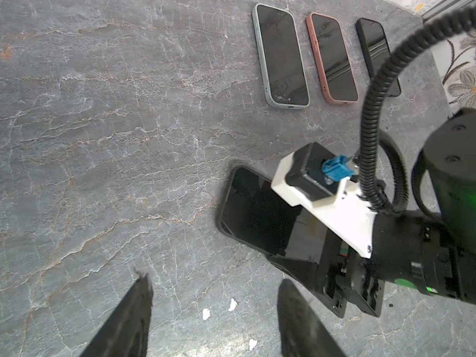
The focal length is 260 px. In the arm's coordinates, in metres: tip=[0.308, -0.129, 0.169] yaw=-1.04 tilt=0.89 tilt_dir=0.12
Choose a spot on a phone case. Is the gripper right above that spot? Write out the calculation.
Phone case: at (332, 100)
Going straight down, the gripper lands at: (129, 258)
Gap right in the image ≈ 0.286 m
Gap up in the image ≈ 0.204 m
Image right, in the arm's axes = (cos(yaw), sin(yaw)) = (cos(-1.04), sin(-1.04)) = (0.506, -0.862)
Image up, in the arm's axes = (-sin(yaw), cos(yaw)) = (0.862, 0.506)
Move = gap right · image right + gap up · image up = 0.286 · (0.506, -0.862) + 0.204 · (0.862, 0.506) = (0.321, -0.143) m
New position = tip + move = (0.308, -0.129) + (0.321, -0.143) = (0.629, -0.272) m
Length of the move = √(0.321² + (-0.143)²) = 0.351 m
Lined up (within 0.02 m)? 0.351 ≥ 0.02, so no
